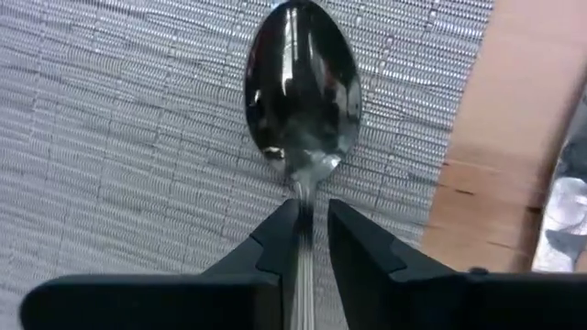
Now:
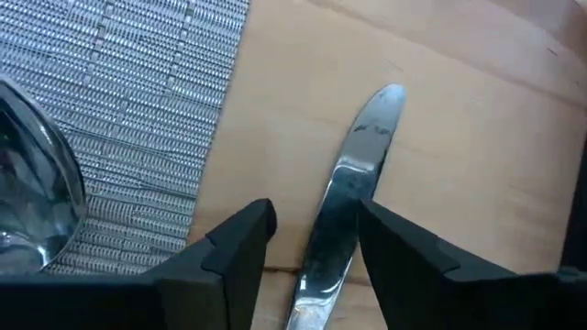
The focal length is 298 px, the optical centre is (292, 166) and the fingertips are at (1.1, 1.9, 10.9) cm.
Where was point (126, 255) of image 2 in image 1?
[387, 179]
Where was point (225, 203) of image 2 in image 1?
[478, 138]
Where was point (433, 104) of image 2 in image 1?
out of view
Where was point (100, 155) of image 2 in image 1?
[368, 89]
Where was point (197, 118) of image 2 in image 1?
[457, 51]
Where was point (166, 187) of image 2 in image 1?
[425, 119]
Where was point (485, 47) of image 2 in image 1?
out of view
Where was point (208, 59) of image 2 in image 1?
out of view
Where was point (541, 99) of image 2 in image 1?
out of view
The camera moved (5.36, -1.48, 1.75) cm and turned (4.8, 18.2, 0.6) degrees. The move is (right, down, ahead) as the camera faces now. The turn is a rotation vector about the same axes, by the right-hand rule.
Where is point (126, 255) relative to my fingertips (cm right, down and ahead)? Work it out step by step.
In image 1: (387, 179)
Lens distortion: small
Without the rotation = (387, 179) rotated by (-4.8, -18.2, -0.6) degrees = (290, 203)
Shift in x = 290 - 126 = 164 px
Pixels from centre = 290 - 292 = -2 px
Depth = (focal length × move right - pixels from centre × move ahead) / shift = (298 × 5.36 - (-2) × 1.75) / 164 = (1597.28 - (-3.5)) / 164 = 1600.78 / 164 = 9.8 cm
Right of the camera = (x - centre x) × depth / focal length = (126 - 292) × 9.8 / 298 = -5.5 cm
Down from the camera = (y - centre y) × depth / focal length = (255 - 166) × 9.8 / 298 = 2.9 cm
From the fingertips = (right, down, depth) - fingertips = (-5.5, 2.9, 9.8) - (1.1, 1.9, 10.9) = (-6.6, 1.0, -1.1) cm
Between the fingers? no
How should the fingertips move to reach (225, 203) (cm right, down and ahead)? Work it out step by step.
In image 1: (478, 138)
Lens distortion: small
Without the rotation = (478, 138) rotated by (-4.8, -18.2, -0.6) degrees = (364, 164)
Shift in x = 364 - 225 = 139 px
Pixels from centre = 364 - 292 = 72 px
Depth = (focal length × move right - pixels from centre × move ahead) / shift = (298 × 5.36 - 72 × 1.75) / 139 = (1597.28 - 126) / 139 = 1471.28 / 139 = 10.6 cm
Right of the camera = (x - centre x) × depth / focal length = (225 - 292) × 10.6 / 298 = -2.4 cm
Down from the camera = (y - centre y) × depth / focal length = (203 - 166) × 10.6 / 298 = 1.3 cm
From the fingertips = (right, down, depth) - fingertips = (-2.4, 1.3, 10.6) - (1.1, 1.9, 10.9) = (-3.5, -0.6, -0.3) cm
Between the fingers? maybe
